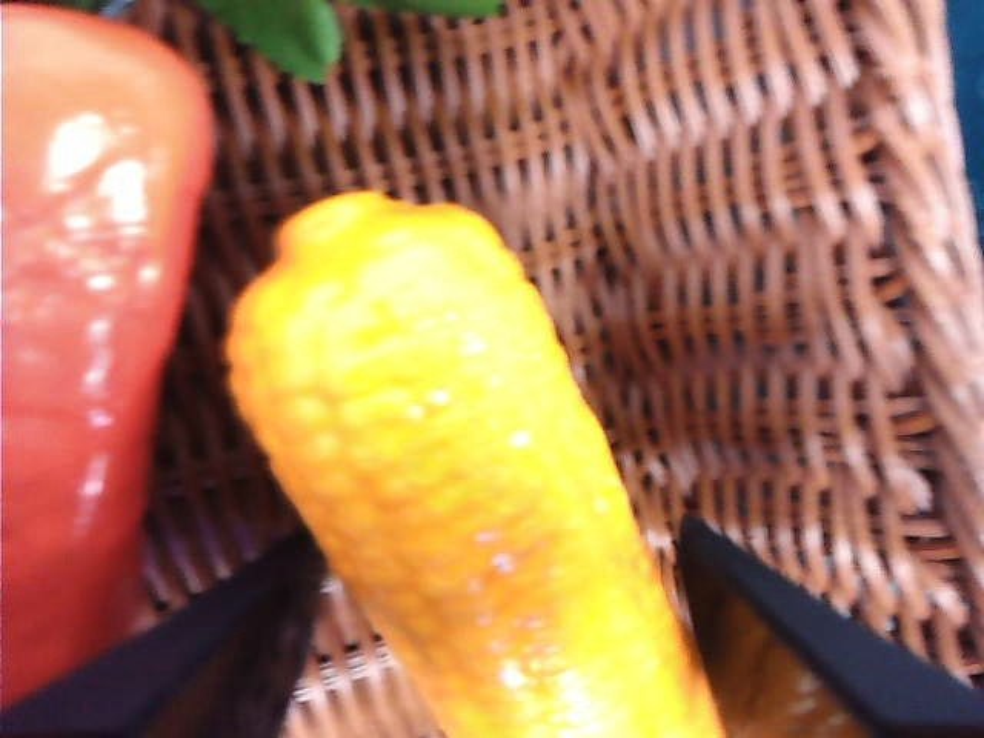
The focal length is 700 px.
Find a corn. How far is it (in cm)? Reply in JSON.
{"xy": [462, 494], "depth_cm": 9.2}
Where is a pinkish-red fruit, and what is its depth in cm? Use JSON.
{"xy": [77, 306], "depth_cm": 8.8}
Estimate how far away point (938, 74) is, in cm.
10.2
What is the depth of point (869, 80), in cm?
10.1
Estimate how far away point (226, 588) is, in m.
0.096
